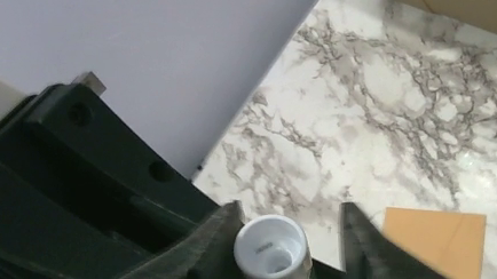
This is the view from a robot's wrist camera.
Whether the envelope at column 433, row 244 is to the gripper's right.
Yes
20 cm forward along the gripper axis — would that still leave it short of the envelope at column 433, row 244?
No
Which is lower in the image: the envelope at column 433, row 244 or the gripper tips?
The envelope at column 433, row 244
